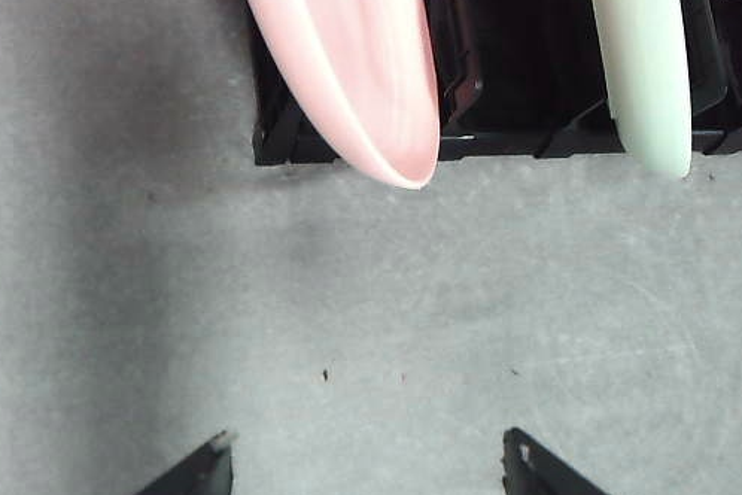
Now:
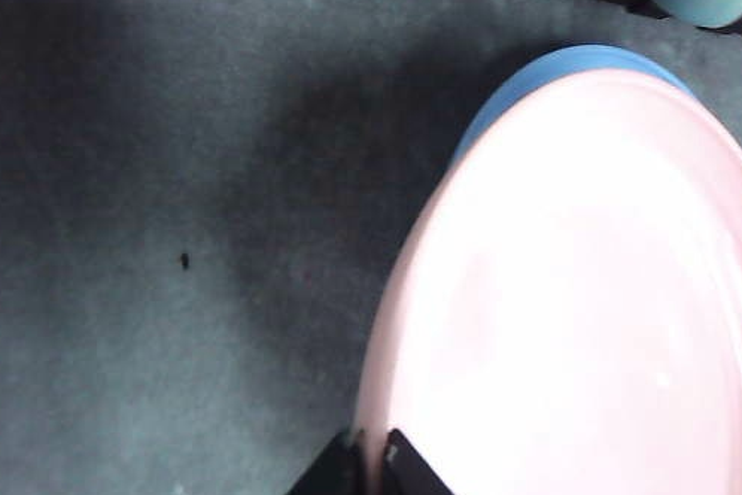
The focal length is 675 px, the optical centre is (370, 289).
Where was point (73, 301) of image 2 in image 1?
[263, 405]
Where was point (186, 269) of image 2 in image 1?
[327, 380]
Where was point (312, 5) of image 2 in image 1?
[393, 202]
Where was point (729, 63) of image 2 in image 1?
[736, 175]
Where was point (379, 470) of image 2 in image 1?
on the gripper
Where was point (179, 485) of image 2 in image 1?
out of view
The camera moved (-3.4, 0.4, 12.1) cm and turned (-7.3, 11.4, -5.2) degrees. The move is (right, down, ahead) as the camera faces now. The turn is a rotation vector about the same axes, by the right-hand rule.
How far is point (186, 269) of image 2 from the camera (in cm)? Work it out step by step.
Same point in image 1: (327, 380)
Lens distortion: small
Without the rotation = (327, 380) rotated by (7.3, -11.4, 5.2) degrees = (185, 284)
Shift in y = 284 - 269 = 15 px
Pixels from centre = 284 - 289 = -5 px
Depth = (focal length × move down - pixels from centre × move ahead) / shift = (675 × 0.4 - (-5) × 12.1) / 15 = (270 - (-60.5)) / 15 = 330.5 / 15 = 22.0 cm
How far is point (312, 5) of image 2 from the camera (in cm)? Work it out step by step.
Same point in image 1: (393, 202)
Lens distortion: small
Without the rotation = (393, 202) rotated by (7.3, -11.4, 5.2) degrees = (269, 107)
Shift in y = 107 - 5 = 102 px
Pixels from centre = 107 - 289 = -182 px
Depth = (focal length × move down - pixels from centre × move ahead) / shift = (675 × 0.4 - (-182) × 12.1) / 102 = (270 - (-2202.2)) / 102 = 2472.2 / 102 = 24.2 cm
